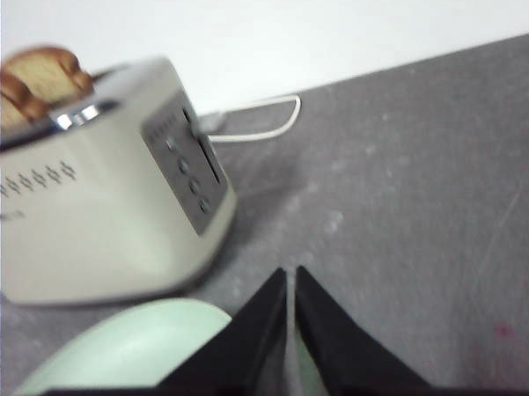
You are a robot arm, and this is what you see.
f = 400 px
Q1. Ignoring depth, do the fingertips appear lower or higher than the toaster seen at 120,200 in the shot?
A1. Lower

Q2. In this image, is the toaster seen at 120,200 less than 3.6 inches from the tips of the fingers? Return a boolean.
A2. False

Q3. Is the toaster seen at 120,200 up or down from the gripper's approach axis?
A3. Down

